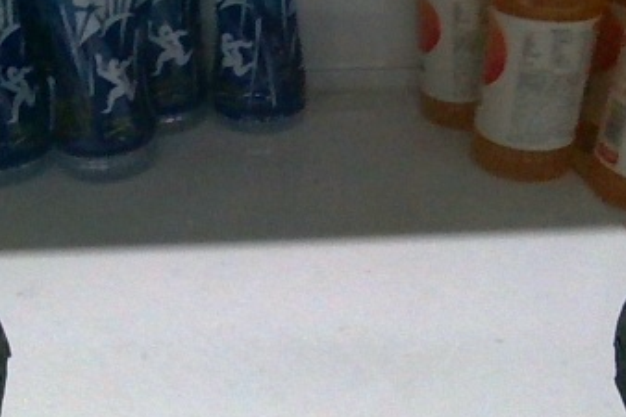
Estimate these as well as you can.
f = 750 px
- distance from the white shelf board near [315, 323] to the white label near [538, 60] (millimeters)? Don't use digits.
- two hundred seven millimetres
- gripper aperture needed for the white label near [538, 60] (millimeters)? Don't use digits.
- fifty-seven millimetres
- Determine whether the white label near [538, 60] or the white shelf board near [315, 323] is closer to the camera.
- the white shelf board
